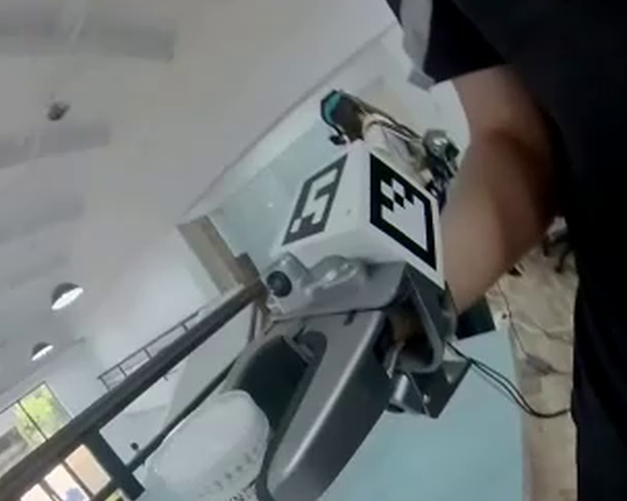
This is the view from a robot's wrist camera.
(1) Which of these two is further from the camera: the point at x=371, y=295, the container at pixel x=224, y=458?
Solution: The point at x=371, y=295
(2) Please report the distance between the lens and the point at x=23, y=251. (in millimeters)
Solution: Around 3536 millimeters
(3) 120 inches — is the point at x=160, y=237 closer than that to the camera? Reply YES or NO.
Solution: NO
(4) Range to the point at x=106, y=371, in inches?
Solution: Around 199.3 inches
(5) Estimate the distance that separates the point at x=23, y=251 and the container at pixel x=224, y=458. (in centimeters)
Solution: Around 547.2 centimeters
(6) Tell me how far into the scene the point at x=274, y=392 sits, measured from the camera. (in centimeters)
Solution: Around 17.9 centimeters
